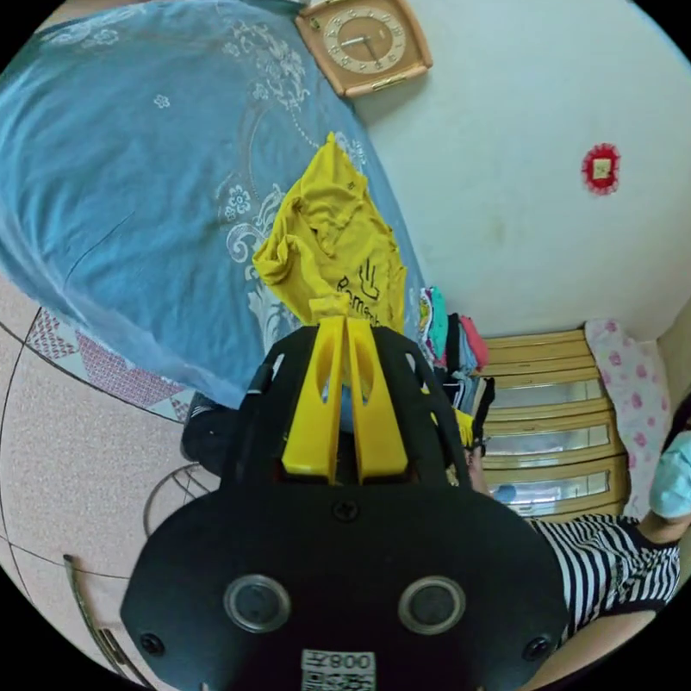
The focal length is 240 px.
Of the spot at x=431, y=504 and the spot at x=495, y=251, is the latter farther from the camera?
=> Yep
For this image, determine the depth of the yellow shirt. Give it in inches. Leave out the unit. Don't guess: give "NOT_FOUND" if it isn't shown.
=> 28.4
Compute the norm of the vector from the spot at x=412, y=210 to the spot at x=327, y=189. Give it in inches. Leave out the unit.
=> 47.9
